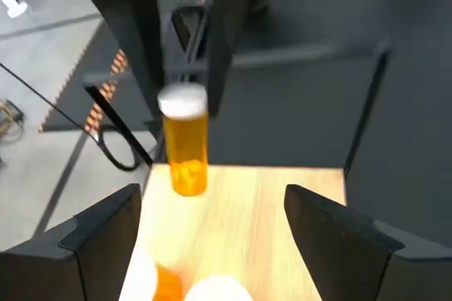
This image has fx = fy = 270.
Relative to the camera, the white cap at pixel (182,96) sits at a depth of 13.5 cm.
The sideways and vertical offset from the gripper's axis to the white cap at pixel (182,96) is 1.3 cm to the left and 3.6 cm up.
